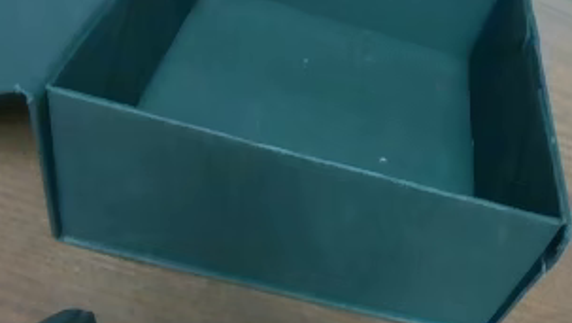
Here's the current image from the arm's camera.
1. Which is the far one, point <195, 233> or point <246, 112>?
Point <246, 112>.
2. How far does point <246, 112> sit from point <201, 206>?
10.1 centimeters.
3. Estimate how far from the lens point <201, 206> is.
23.1 centimeters.
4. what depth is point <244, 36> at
36.2 centimeters.
